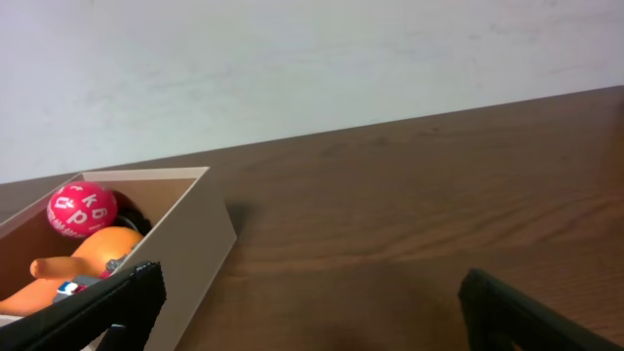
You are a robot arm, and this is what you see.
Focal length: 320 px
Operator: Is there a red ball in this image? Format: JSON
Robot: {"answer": true}
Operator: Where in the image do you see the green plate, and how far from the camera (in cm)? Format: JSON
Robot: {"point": null, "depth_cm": null}
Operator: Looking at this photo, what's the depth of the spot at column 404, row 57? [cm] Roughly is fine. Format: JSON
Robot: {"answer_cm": 55}
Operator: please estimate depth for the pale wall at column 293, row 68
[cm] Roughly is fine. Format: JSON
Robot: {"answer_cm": 56}
